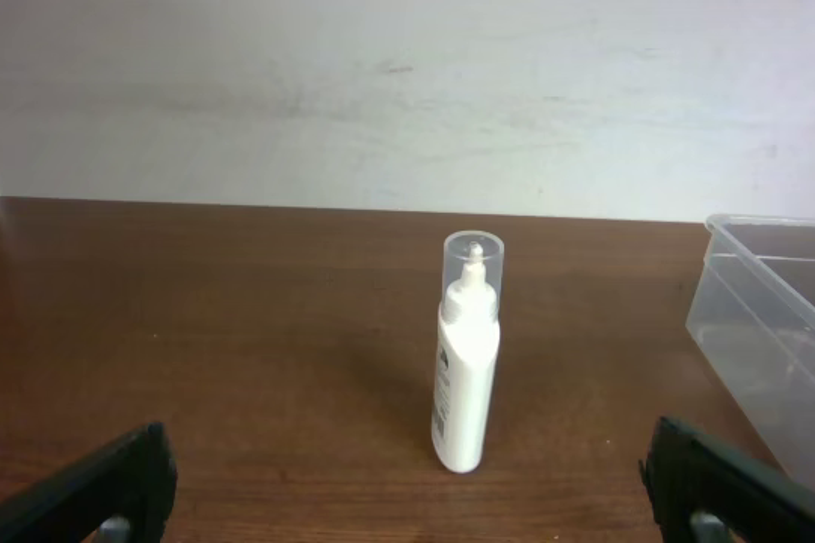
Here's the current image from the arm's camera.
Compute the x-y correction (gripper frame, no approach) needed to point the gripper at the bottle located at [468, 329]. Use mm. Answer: right 27, down 61
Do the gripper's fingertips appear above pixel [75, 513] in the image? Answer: yes
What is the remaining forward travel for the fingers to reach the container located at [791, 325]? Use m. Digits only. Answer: 0.177
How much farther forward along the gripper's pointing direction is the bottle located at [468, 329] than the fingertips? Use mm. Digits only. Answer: 137
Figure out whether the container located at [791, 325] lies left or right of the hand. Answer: right
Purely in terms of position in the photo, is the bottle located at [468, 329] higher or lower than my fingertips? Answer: higher
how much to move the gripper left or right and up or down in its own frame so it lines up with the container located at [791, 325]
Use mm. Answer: right 225, down 83
